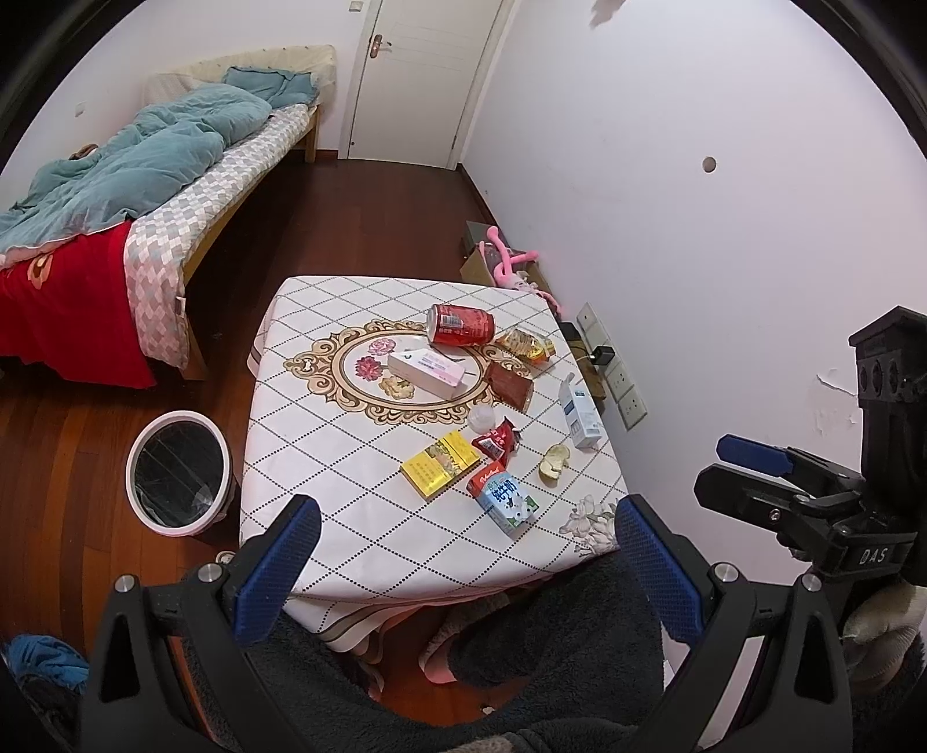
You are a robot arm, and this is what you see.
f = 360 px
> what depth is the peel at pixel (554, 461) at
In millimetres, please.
about 519 millimetres
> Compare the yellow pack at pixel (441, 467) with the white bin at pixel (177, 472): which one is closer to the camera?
the yellow pack
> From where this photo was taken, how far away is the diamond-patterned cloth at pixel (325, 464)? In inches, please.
about 16.8 inches
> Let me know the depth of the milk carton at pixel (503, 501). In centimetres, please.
about 43.0 centimetres
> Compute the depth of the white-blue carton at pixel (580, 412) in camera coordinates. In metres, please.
about 0.557 metres
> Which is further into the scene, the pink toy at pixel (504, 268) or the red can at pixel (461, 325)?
the pink toy
